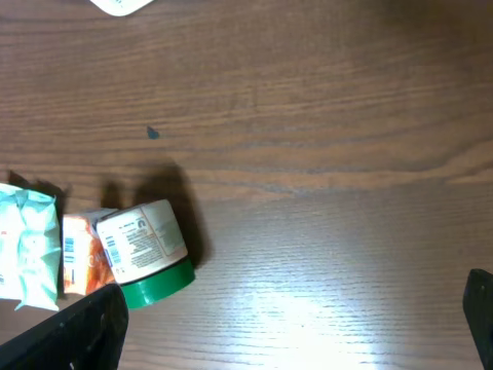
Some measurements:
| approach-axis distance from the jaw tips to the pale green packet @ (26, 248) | 21.2 centimeters |
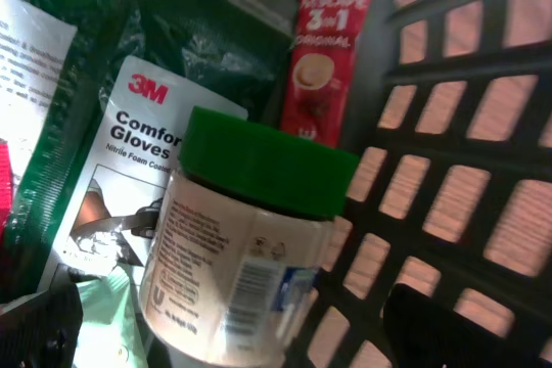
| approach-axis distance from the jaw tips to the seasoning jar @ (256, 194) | 1.9 centimeters |
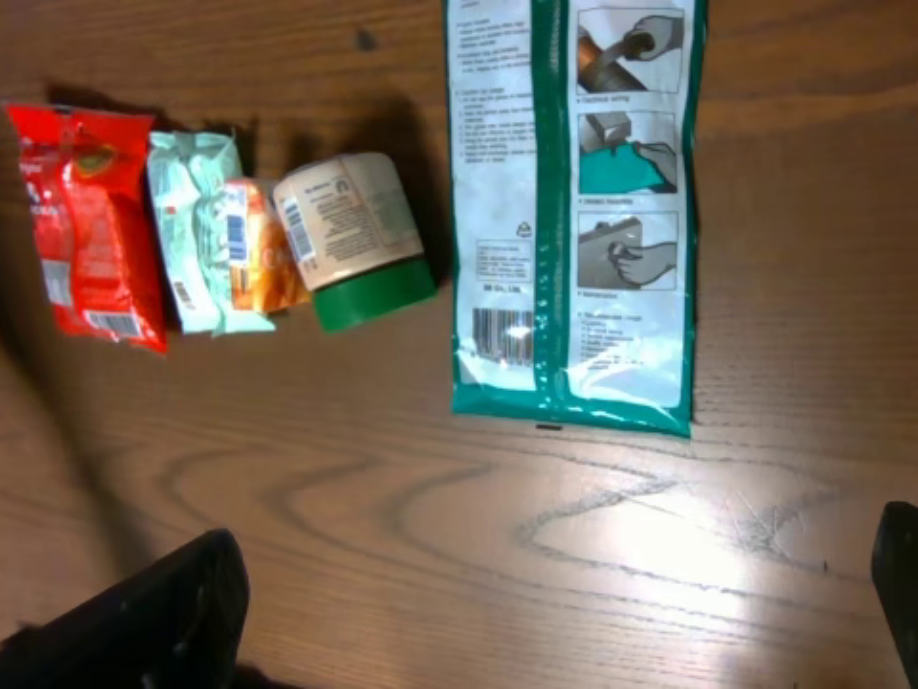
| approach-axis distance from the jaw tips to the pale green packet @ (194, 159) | 31.7 centimeters |
